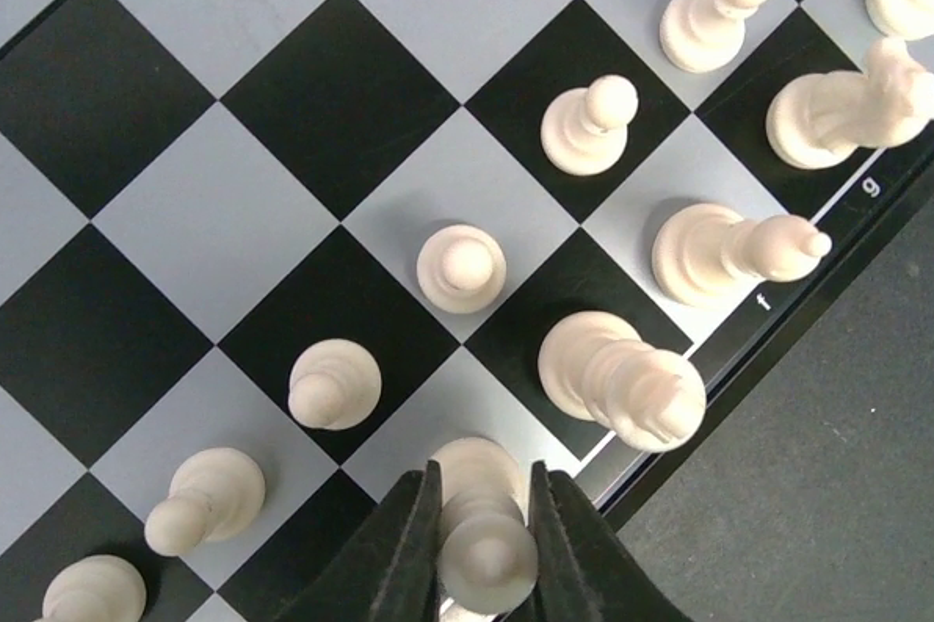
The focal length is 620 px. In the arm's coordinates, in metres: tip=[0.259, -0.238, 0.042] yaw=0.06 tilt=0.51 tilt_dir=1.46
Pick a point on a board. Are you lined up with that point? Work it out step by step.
Board: pixel (242, 105)
Where the gripper would land: (488, 501)
Offset right in the picture ≈ -0.043 m
Offset up in the picture ≈ 0.067 m
Picture right, in the arm's axes = (cos(yaw), sin(yaw)) = (cos(0.06), sin(0.06)) = (0.998, 0.060)
Picture up, in the arm's axes = (-sin(yaw), cos(yaw)) = (-0.060, 0.998)
Move = offset right × picture right + offset up × picture up = -0.043 × (0.998, 0.060) + 0.067 × (-0.060, 0.998) = (-0.047, 0.064) m
New position = tip + move = (0.259, -0.238) + (-0.047, 0.064) = (0.212, -0.174) m
Distance to move = √((-0.047)² + 0.064²) = 0.079 m
Lined up (within 0.02 m)? 0.079 ≥ 0.02, so no
